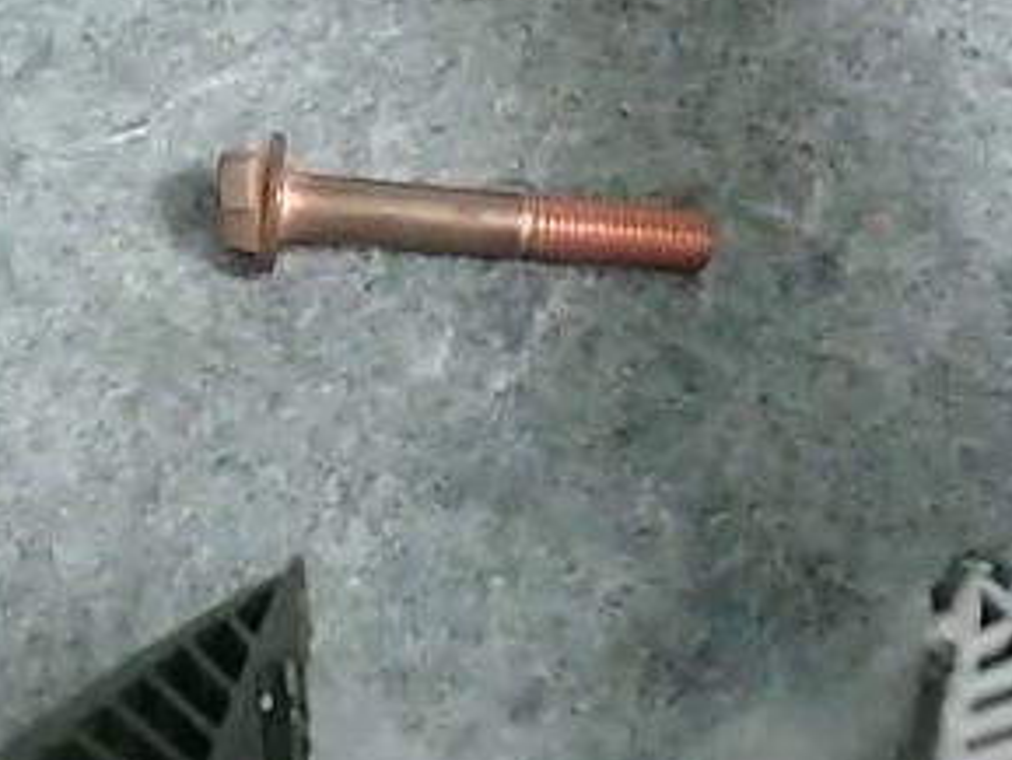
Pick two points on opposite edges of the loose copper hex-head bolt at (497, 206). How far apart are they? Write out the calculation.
Actual span: about 7.4 cm
Endpoints: (218, 202), (705, 210)
Apparent span = sqrt((705 - 218)^2 + (210 - 202)^2) = 487 px
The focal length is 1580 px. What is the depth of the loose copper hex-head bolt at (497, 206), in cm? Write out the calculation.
Distance from the camera = focal length * actual span / apparent span = 1580 * 7.4 / 487 = 24.0 cm
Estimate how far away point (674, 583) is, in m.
0.219
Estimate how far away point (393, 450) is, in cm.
22.7
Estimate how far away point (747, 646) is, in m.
0.215
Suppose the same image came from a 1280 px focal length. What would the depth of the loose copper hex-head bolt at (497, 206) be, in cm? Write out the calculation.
Distance from the camera = focal length * actual span / apparent span = 1280 * 7.4 / 487 = 19.4 cm
